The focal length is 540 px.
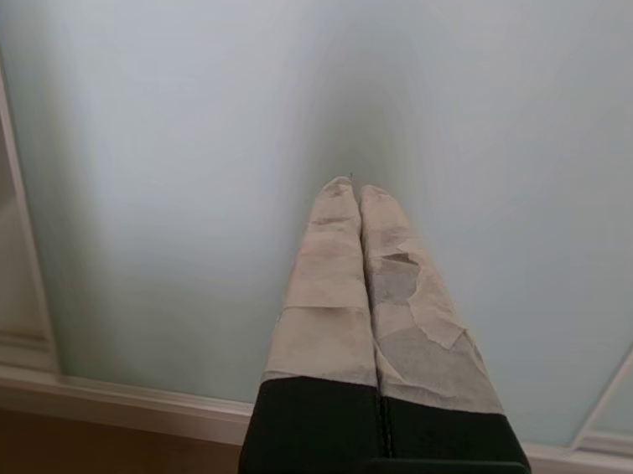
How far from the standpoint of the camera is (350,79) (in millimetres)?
563

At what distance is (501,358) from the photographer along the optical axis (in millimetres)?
772

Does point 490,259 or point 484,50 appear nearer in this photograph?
point 484,50

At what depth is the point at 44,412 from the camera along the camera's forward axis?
912 millimetres

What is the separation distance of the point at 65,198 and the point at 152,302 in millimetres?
187

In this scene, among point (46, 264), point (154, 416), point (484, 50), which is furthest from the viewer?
point (154, 416)

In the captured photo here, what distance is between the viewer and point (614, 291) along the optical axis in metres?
0.696

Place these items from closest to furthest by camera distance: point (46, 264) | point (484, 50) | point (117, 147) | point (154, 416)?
point (484, 50) → point (117, 147) → point (46, 264) → point (154, 416)

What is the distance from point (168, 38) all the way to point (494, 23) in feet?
1.066

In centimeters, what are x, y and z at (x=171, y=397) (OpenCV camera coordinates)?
(-23.3, 26.0, 87.2)

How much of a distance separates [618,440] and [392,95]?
2.230 ft

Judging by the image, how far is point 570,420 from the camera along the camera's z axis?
84.1 centimetres

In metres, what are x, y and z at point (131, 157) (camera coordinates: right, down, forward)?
(-0.218, -0.094, 0.633)

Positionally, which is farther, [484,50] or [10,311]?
[10,311]

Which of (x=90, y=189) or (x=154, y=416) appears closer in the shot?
(x=90, y=189)

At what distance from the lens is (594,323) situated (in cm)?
72.7

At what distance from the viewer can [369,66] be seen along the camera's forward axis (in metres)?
0.554

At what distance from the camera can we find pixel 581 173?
60.5cm

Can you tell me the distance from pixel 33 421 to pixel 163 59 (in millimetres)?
681

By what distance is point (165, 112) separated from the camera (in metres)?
0.598

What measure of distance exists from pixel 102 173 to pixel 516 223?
501 millimetres

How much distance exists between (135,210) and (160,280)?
0.112 m

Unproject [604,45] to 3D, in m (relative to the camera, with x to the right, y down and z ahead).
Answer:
(0.281, -0.186, 0.527)
